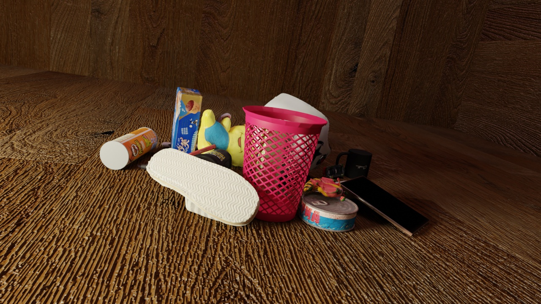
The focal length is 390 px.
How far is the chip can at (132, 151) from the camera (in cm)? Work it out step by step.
Opposite edges: (101, 160), (157, 137)
Physical size across the view ≈ 17.0 cm
Size in the image = √((157 - 101)² + (160 - 137)²) = 61 px
Depth = focal length · physical size / size in the image = 390 · 17.0 / 61 = 108.7 cm
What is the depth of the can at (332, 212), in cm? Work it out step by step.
Opposite edges: (300, 207), (355, 218)
Physical size across the view ≈ 12.8 cm
Size in the image = √((355 - 300)² + (218 - 207)²) = 56 px
Depth = focal length · physical size / size in the image = 390 · 12.8 / 56 = 89.1 cm
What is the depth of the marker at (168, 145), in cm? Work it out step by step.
Opposite edges: (161, 144), (195, 147)
Physical size across the view ≈ 11.5 cm
Size in the image = √((195 - 161)² + (147 - 144)²) = 34 px
Depth = focal length · physical size / size in the image = 390 · 11.5 / 34 = 131.9 cm
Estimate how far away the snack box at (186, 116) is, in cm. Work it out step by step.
Opposite edges: (190, 88), (182, 151)
Physical size across the view ≈ 19.4 cm
Size in the image = √((190 - 182)² + (151 - 88)²) = 64 px
Depth = focal length · physical size / size in the image = 390 · 19.4 / 64 = 118.2 cm
